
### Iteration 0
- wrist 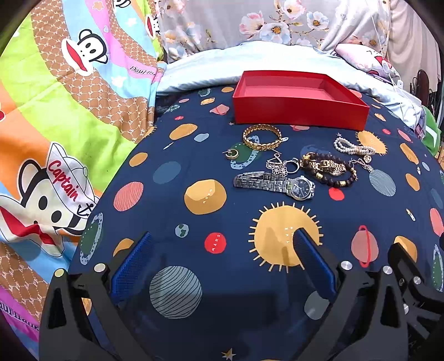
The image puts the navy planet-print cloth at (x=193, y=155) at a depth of 9.3 inches.
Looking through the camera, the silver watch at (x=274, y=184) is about 6.9 inches away.

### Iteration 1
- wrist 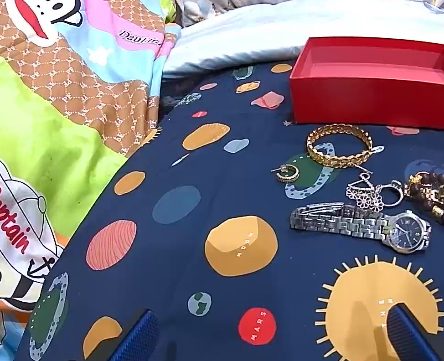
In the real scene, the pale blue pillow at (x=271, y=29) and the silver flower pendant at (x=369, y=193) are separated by 21.6 inches, point to point.

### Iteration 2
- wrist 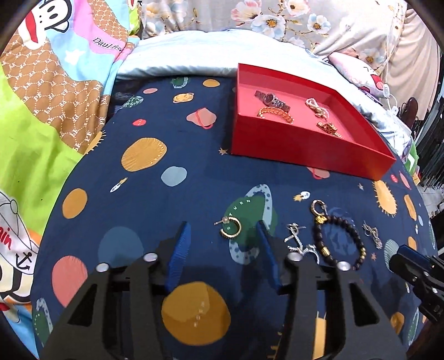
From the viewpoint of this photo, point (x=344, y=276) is 2.1 inches away.
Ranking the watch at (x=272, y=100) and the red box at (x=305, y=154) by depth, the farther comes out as the watch.
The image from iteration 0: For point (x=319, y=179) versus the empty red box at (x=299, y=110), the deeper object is the empty red box at (x=299, y=110).
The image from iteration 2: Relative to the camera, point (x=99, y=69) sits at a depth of 9.6 inches.
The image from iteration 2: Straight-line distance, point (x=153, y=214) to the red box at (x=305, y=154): 6.3 inches.
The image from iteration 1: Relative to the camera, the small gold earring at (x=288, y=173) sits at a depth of 8.5 inches.
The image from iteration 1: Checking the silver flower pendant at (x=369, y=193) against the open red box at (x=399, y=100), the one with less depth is the silver flower pendant.
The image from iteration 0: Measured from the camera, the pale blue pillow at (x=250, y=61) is 22.4 inches away.
